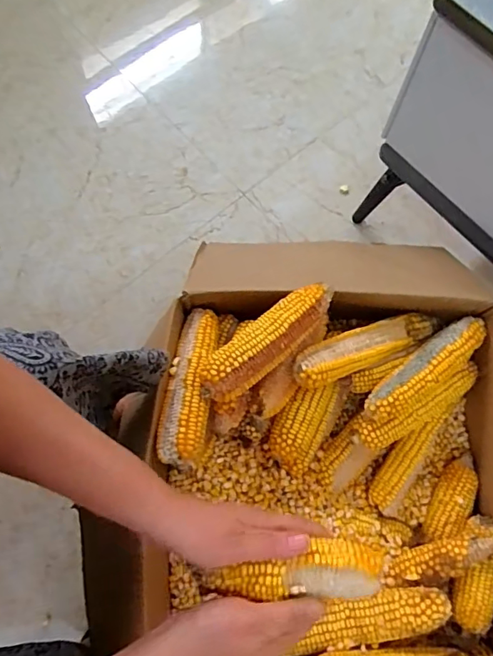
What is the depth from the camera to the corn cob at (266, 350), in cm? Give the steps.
Edges: (206, 392), (330, 290)
Physical size across the view: about 18.4 cm
Size in pixels = sqrt((330 - 206)^2 + (392 - 290)^2) = 161 px
Focal length: about 490 px
Depth = focal length * physical size / size in pixels = 490 * 18.4 / 161 = 56.0 cm
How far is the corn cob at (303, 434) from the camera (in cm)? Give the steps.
Edges: (339, 381), (284, 468)
Physical size across the view: about 13.1 cm
Size in pixels = sqrt((339 - 284)^2 + (468 - 381)^2) = 103 px
Depth = focal length * physical size / size in pixels = 490 * 13.1 / 103 = 62.3 cm
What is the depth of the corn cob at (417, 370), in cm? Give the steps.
Edges: (370, 418), (483, 321)
Physical size across the view: about 18.4 cm
Size in pixels = sqrt((483 - 370)^2 + (418 - 321)^2) = 149 px
Depth = focal length * physical size / size in pixels = 490 * 18.4 / 149 = 60.5 cm
